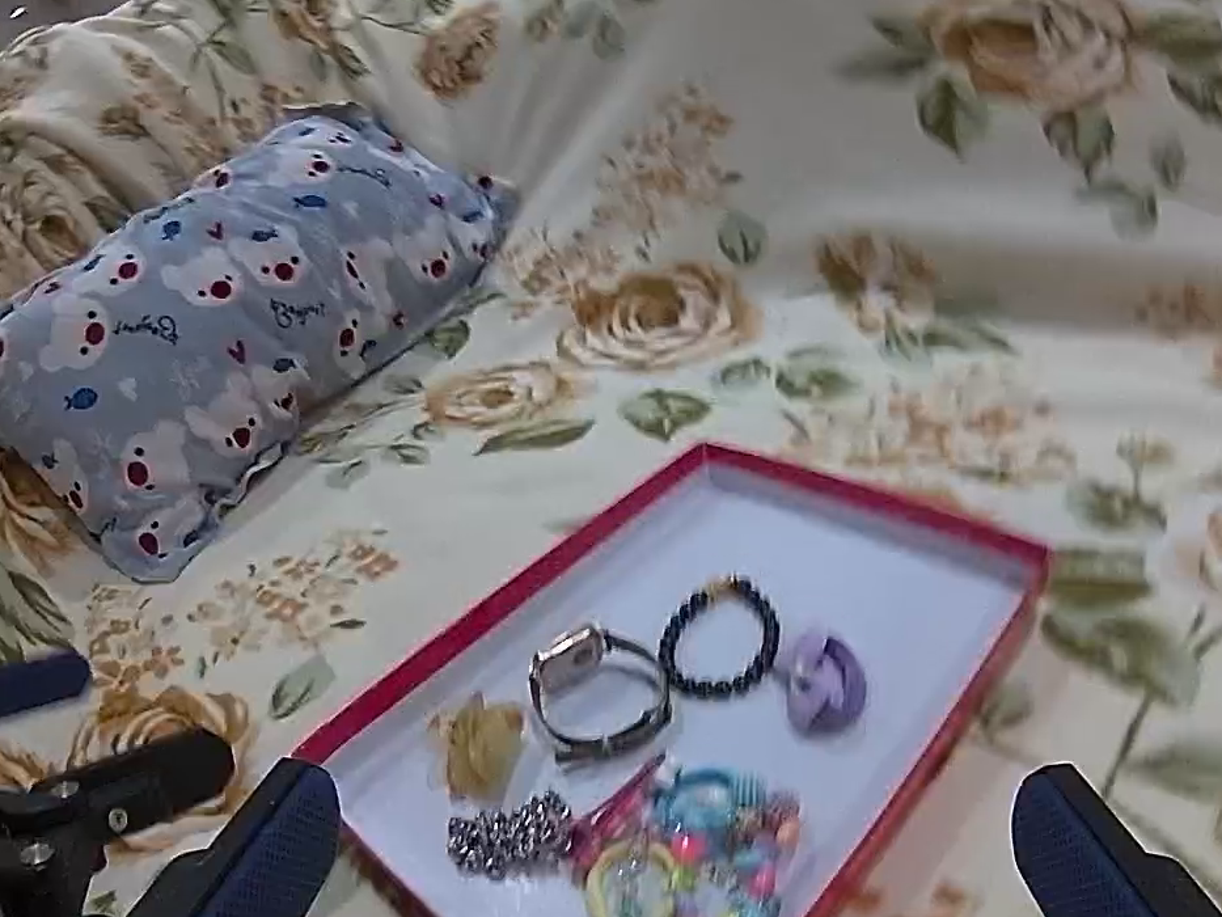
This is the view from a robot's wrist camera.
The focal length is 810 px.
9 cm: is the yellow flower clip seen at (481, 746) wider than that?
no

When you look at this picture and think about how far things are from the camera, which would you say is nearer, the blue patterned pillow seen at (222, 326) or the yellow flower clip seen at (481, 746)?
yellow flower clip

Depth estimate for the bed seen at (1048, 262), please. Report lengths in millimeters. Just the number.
534

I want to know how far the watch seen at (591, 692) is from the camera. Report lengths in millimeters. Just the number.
353

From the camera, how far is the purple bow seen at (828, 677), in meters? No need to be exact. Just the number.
0.32

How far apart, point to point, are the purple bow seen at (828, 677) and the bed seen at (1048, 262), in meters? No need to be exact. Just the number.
0.40

